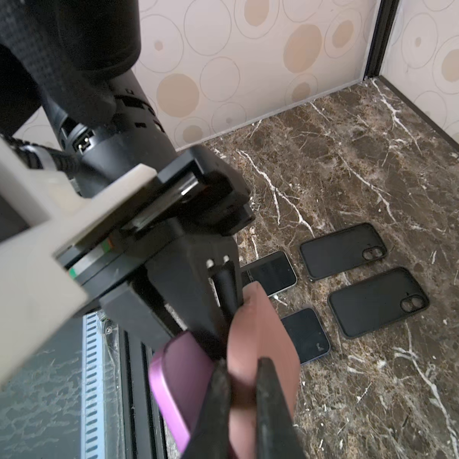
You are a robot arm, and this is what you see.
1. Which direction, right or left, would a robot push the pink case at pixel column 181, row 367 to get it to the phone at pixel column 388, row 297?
Right.
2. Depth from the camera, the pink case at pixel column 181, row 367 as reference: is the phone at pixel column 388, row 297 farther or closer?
Farther.
